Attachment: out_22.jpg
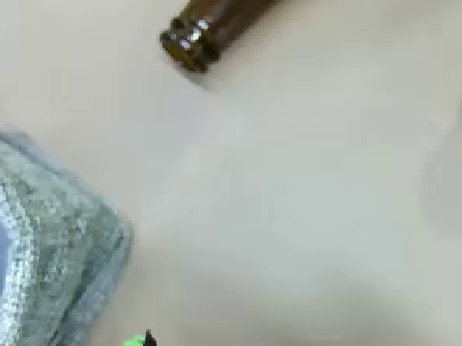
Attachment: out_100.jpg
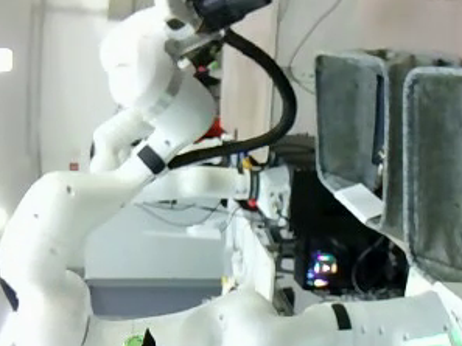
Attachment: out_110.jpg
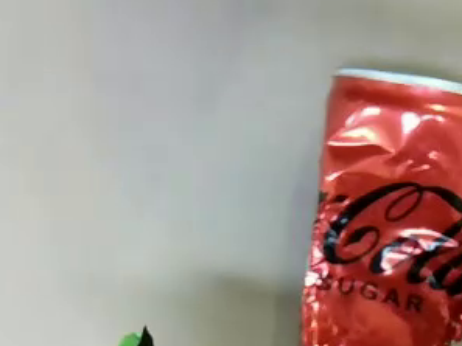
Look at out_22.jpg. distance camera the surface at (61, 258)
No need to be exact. About 7 in.
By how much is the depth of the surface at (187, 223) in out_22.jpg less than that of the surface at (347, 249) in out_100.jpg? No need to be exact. 84 in.
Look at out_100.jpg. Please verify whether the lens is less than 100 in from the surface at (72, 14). No.
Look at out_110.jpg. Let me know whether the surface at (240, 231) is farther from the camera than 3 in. Yes.
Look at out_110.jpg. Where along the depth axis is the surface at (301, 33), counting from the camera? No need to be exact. About 7 in.
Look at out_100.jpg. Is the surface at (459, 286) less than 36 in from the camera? Yes.
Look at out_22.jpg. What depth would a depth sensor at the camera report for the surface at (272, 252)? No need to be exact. About 10 in.
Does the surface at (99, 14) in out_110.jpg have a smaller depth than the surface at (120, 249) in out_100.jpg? Yes.
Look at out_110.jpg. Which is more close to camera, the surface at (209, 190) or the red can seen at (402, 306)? The red can seen at (402, 306).
